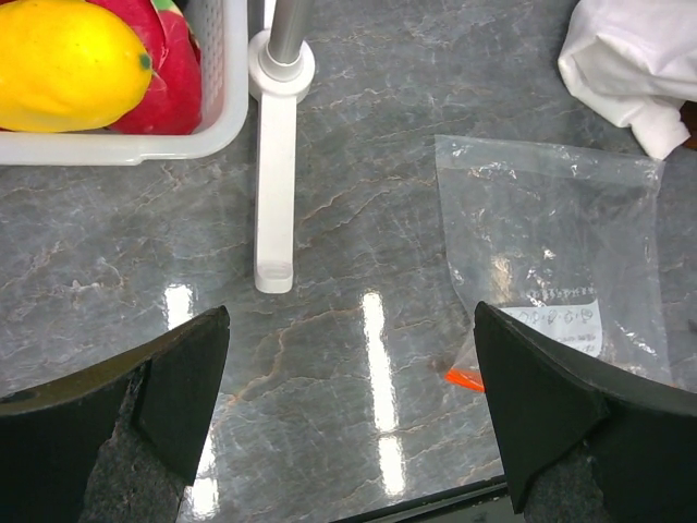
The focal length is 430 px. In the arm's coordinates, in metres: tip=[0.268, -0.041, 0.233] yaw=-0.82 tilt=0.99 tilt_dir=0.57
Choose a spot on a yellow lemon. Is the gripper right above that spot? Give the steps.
Yellow lemon: pixel (76, 68)
Going straight down, the gripper lands at: (285, 306)
Error right in the image: about -0.109 m
Error up in the image: about 0.109 m
Image right, in the arm's axes = (cos(yaw), sin(yaw)) = (cos(-0.82), sin(-0.82)) = (0.682, -0.731)
Image up, in the arm's axes = (-sin(yaw), cos(yaw)) = (0.731, 0.682)
Move = error right * image right + error up * image up = -0.109 * (0.682, -0.731) + 0.109 * (0.731, 0.682) = (0.005, 0.154) m
Target = tip + move = (0.268, -0.041) + (0.005, 0.154) = (0.273, 0.113) m
Length of the move = sqrt(0.005^2 + 0.154^2) = 0.154 m
Lined up (within 0.02 m)? 0.154 >= 0.02, so no
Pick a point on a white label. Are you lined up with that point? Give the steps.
White label: pixel (574, 326)
Going straight down, the gripper lands at: (285, 306)
Error right in the image: about 0.299 m
Error up in the image: about -0.023 m
Image right, in the arm's axes = (cos(yaw), sin(yaw)) = (cos(-0.82), sin(-0.82)) = (0.682, -0.731)
Image up, in the arm's axes = (-sin(yaw), cos(yaw)) = (0.731, 0.682)
Move = error right * image right + error up * image up = 0.299 * (0.682, -0.731) + (-0.023) * (0.731, 0.682) = (0.187, -0.234) m
Target = tip + move = (0.268, -0.041) + (0.187, -0.234) = (0.455, -0.275) m
Length of the move = sqrt(0.187^2 + (-0.234)^2) = 0.300 m
Lined up (within 0.02 m)? 0.300 >= 0.02, so no
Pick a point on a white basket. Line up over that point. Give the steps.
White basket: pixel (219, 21)
Going straight down, the gripper lands at: (285, 306)
Error right in the image: about -0.054 m
Error up in the image: about 0.183 m
Image right, in the arm's axes = (cos(yaw), sin(yaw)) = (cos(-0.82), sin(-0.82)) = (0.682, -0.731)
Image up, in the arm's axes = (-sin(yaw), cos(yaw)) = (0.731, 0.682)
Move = error right * image right + error up * image up = -0.054 * (0.682, -0.731) + 0.183 * (0.731, 0.682) = (0.097, 0.164) m
Target = tip + move = (0.268, -0.041) + (0.097, 0.164) = (0.365, 0.123) m
Length of the move = sqrt(0.097^2 + 0.164^2) = 0.191 m
Lined up before the move (within 0.02 m)? 0.191 >= 0.02, so no
